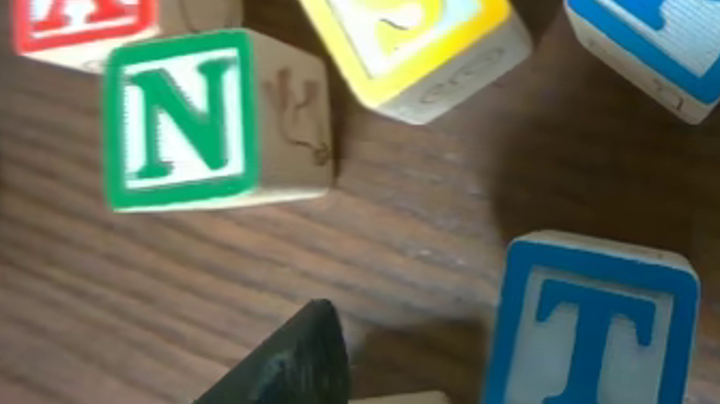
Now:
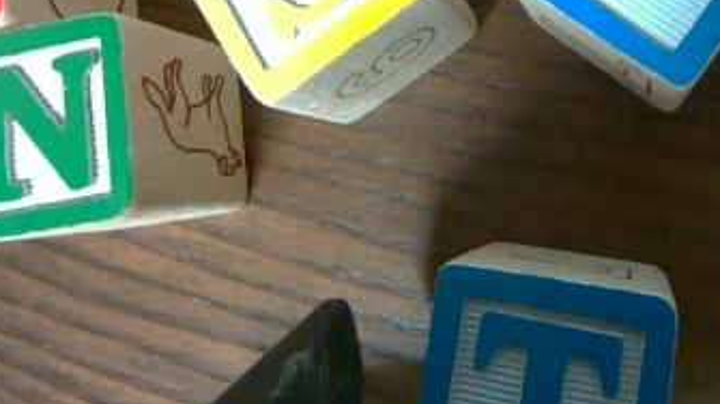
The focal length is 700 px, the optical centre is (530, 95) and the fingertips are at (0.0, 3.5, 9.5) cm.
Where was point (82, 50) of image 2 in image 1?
[221, 58]
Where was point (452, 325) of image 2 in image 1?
[519, 288]
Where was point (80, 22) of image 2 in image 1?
[220, 35]
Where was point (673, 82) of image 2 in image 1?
[701, 101]
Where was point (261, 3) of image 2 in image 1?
[367, 25]
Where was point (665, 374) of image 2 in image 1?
[688, 331]
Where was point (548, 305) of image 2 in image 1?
[595, 275]
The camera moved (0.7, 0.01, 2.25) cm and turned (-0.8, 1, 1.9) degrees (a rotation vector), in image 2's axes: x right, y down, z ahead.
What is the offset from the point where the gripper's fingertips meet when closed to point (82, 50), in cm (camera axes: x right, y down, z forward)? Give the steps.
Same point in image 1: (221, 58)
Lens distortion: small
Without the rotation = (221, 58) rotated by (0.8, -1, -1.9) degrees = (205, 58)
Parallax in x = 205 - 82 = 123 px
Pixels from centre = 205 - 530 = -325 px
Depth = (focal length × move right - pixels from centre × move ahead) / parallax = (700 × 0.7 - (-325) × 2.25) / 123 = (490 - (-731.25)) / 123 = 1221.25 / 123 = 9.9 cm
Right of the camera = (x - centre x) × depth / focal length = (82 - 530) × 9.9 / 700 = -6.3 cm
Down from the camera = (y - centre y) × depth / focal length = (50 - 95) × 9.9 / 700 = -0.6 cm
From the fingertips = (right, down, depth) - fingertips = (-6.3, -0.6, 9.9) - (0.0, 3.5, 9.5) = (-6.3, -4.1, 0.4) cm
Is that point where the fingertips would close? no
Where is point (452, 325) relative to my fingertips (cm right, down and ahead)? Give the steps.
Same point in image 1: (519, 288)
Lens distortion: small
Without the rotation = (519, 288) rotated by (0.8, -1, -1.9) degrees = (513, 278)
Parallax in x = 513 - 452 = 61 px
Pixels from centre = 513 - 530 = -17 px
Depth = (focal length × move right - pixels from centre × move ahead) / parallax = (700 × 0.7 - (-17) × 2.25) / 61 = (490 - (-38.25)) / 61 = 528.25 / 61 = 8.7 cm
Right of the camera = (x - centre x) × depth / focal length = (452 - 530) × 8.7 / 700 = -1.0 cm
Down from the camera = (y - centre y) × depth / focal length = (325 - 95) × 8.7 / 700 = 2.9 cm
From the fingertips = (right, down, depth) - fingertips = (-1.0, 2.9, 8.7) - (0.0, 3.5, 9.5) = (-1.0, -0.6, -0.8) cm
Is that point where the fingertips would close? yes
